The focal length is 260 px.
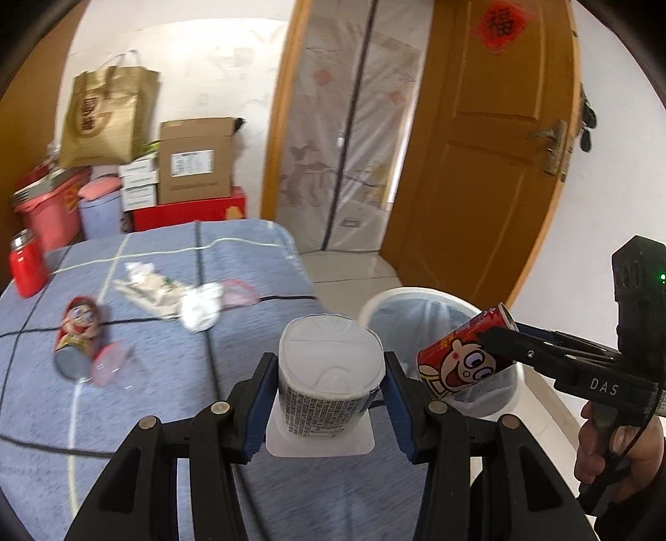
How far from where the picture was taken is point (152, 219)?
65.3cm

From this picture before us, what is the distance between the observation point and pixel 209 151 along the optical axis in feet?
2.08

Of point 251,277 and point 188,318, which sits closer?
point 188,318

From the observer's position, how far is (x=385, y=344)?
38.2 centimetres

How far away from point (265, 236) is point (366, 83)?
3.828ft

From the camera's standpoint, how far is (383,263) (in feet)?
5.24

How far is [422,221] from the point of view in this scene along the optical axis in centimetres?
121.1

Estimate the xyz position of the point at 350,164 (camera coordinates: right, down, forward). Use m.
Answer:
(0.113, -0.693, 1.278)

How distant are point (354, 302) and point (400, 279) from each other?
383 millimetres

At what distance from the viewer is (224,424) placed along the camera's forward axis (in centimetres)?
7.0

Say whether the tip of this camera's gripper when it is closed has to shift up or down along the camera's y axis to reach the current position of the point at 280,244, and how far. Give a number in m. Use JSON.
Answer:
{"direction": "up", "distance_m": 0.120}

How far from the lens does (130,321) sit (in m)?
0.23

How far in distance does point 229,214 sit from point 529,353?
0.86m

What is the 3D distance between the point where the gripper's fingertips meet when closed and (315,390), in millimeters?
38

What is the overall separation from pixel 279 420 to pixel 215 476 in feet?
0.29

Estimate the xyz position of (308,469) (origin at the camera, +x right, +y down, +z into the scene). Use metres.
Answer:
(-0.016, 0.129, 0.153)

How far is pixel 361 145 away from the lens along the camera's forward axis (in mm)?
1228

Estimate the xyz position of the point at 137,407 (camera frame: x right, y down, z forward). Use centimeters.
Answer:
(-16.6, 10.0, 15.8)

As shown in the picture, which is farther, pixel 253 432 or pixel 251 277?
pixel 251 277

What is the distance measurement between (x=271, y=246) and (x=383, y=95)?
1.24m

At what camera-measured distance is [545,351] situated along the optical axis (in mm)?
108

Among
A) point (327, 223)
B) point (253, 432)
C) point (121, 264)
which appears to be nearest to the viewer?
point (253, 432)

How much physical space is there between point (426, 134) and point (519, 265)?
92.1 centimetres

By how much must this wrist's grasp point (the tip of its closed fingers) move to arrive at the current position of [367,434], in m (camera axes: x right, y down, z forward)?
(0.022, 0.049, 0.002)

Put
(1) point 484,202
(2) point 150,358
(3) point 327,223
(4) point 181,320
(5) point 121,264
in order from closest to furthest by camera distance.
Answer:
(2) point 150,358 → (4) point 181,320 → (5) point 121,264 → (1) point 484,202 → (3) point 327,223

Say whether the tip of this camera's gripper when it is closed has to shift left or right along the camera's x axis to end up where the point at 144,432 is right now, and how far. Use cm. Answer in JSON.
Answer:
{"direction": "left", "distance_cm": 5.8}

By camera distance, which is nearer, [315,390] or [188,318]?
[315,390]
